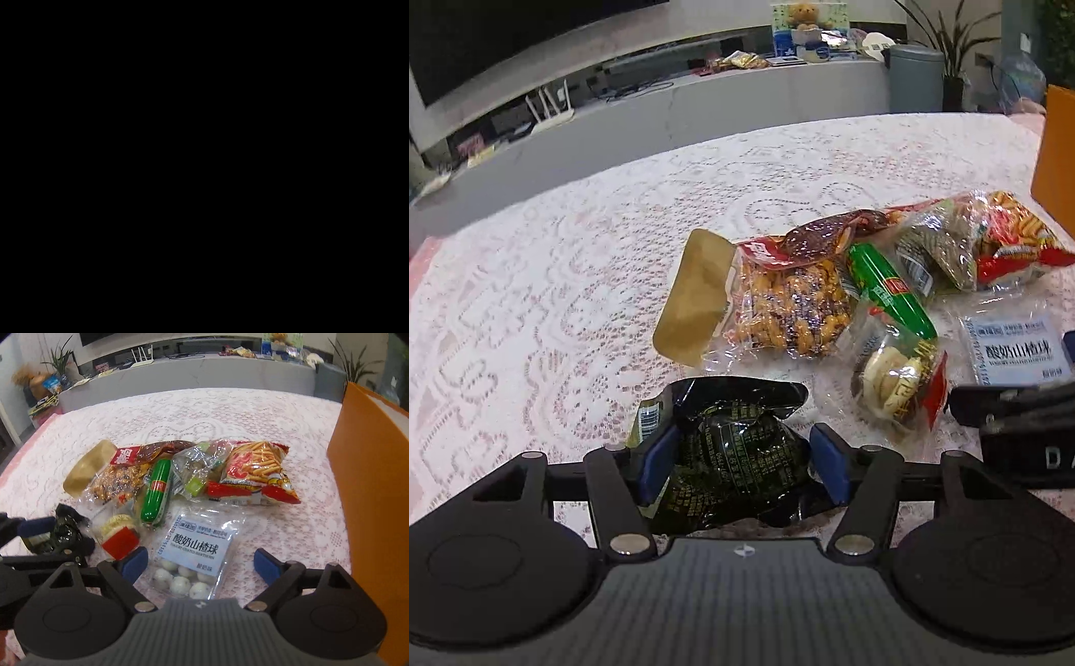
Input: What's the z-distance of point (334,558) from the camera? Use inches. Digits only.
Output: 6
Input: camera to the low grey TV bench at (191,371) distance pls
Use inches. Digits only.
Output: 49
Input: Give an estimate of the distance between point (237,387) and the green sausage at (155,492). Use inches. Digits only.
Output: 60
Input: Which lies at a shorter distance from the camera: the round cracker pack at (120,535) or the peanut bag at (117,482)?
Output: round cracker pack
Input: how far away is the green sausage at (155,492) from the camera in this shot
Use inches. Digits only.
Output: 7
